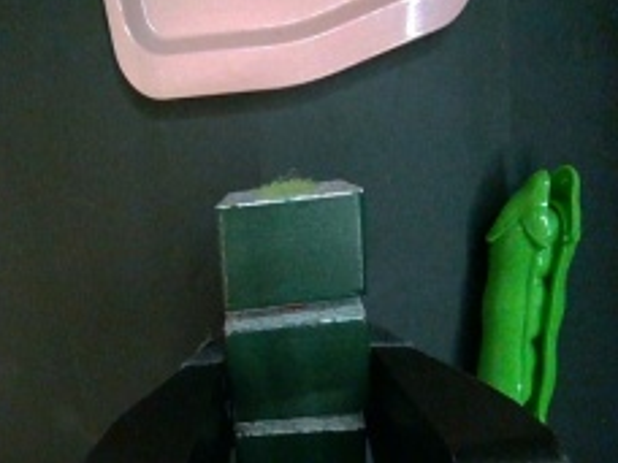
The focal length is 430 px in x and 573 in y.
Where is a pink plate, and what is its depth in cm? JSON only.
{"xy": [277, 14], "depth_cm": 17.7}
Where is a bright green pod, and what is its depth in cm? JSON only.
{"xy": [529, 285], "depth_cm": 17.7}
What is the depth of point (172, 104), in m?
0.189
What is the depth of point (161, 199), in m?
0.196
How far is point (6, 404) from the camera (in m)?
0.211
